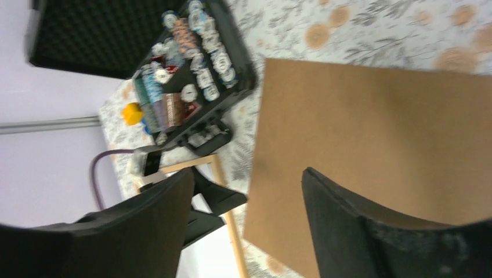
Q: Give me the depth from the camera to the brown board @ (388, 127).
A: ~0.341 meters
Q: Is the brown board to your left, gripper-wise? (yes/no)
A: no
